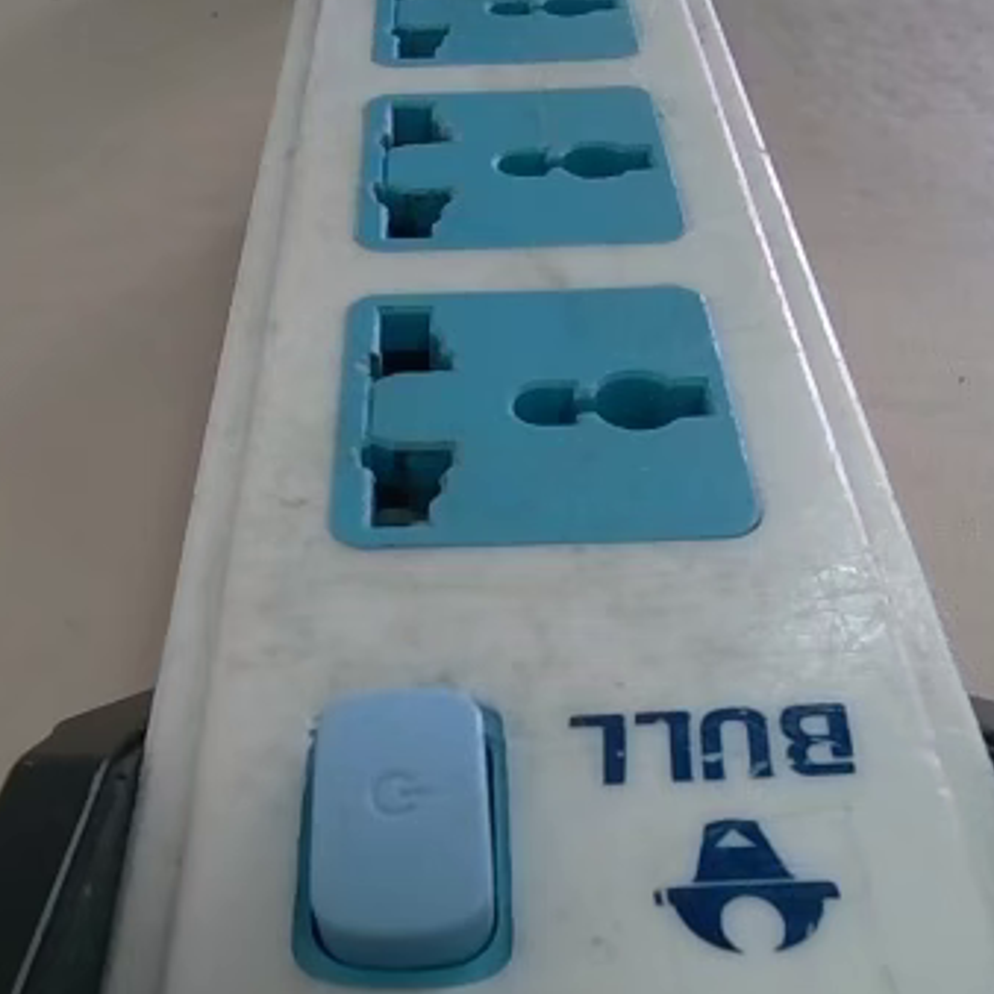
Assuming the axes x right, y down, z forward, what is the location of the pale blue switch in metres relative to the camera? (-0.001, 0.011, 0.068)
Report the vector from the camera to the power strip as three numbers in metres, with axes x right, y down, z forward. (0.009, 0.017, 0.066)
